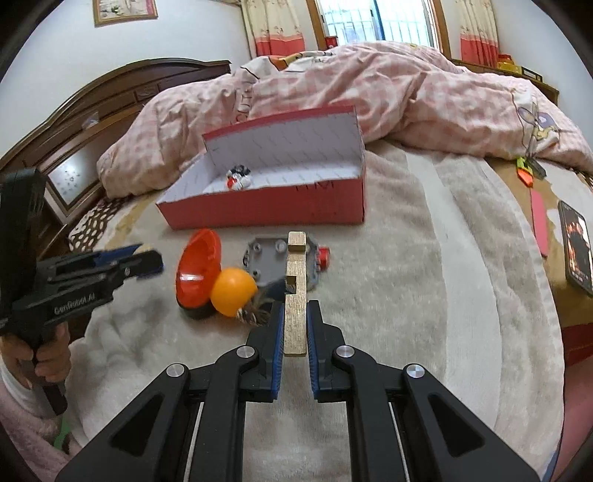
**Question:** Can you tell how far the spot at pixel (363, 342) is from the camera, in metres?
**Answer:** I'd say 0.148 m.

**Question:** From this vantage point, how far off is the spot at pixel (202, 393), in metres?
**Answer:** 0.061 m, roughly.

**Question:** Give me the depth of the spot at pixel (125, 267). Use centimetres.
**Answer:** 14.3 cm from the camera.

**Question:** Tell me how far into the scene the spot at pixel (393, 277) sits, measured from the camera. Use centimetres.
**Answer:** Looks like 17.7 cm.

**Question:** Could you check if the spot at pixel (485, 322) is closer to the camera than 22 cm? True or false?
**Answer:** true

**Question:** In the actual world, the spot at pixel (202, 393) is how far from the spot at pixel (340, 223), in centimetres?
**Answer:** approx 20.6 cm

